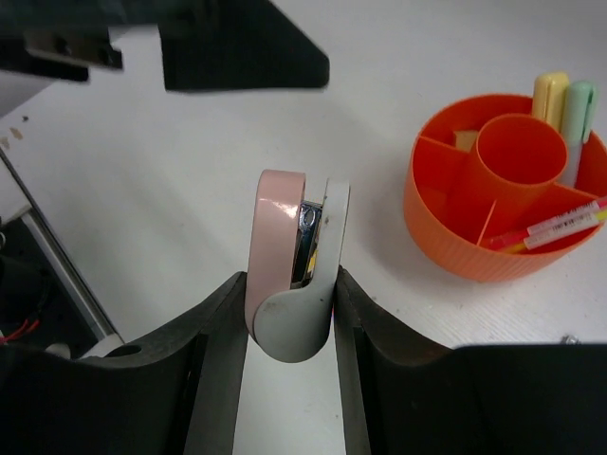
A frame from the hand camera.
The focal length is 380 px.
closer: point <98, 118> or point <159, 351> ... point <159, 351>
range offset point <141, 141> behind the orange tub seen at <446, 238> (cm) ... 19
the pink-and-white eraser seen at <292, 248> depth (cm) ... 12
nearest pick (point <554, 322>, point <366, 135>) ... point <554, 322>
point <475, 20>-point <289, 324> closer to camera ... point <289, 324>
